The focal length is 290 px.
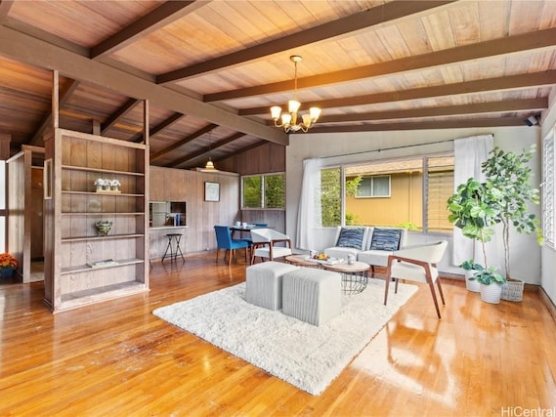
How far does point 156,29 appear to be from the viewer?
2633 millimetres

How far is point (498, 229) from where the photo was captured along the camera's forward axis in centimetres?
453

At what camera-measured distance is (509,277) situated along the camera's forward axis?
4.13 meters

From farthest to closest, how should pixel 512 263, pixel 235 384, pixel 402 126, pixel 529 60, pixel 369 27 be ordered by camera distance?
pixel 402 126 → pixel 512 263 → pixel 529 60 → pixel 369 27 → pixel 235 384

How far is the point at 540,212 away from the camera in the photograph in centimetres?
424

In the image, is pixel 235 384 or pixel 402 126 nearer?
pixel 235 384

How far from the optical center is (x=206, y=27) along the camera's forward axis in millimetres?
2787

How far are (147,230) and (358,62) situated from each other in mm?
3578

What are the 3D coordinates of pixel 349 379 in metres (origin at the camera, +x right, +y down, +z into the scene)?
(0.50, 1.22, 2.06)

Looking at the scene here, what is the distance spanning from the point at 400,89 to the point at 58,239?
4759 mm

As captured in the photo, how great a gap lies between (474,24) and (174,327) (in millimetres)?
3918

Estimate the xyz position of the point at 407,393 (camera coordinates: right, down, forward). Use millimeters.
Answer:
(855, 1220, 1919)

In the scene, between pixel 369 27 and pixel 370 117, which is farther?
pixel 370 117

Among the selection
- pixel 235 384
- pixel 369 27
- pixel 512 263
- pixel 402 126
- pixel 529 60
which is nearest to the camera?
pixel 235 384

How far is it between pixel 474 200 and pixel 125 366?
426 cm

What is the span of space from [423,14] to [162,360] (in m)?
3.39

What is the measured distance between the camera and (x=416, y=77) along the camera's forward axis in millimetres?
3584

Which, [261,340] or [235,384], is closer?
[235,384]

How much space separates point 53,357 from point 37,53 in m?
3.00

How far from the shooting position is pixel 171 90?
428cm

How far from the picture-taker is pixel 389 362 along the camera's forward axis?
2.28m

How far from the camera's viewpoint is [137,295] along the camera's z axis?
12.7 ft

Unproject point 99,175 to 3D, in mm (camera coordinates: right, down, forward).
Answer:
(-2527, -467, 3947)
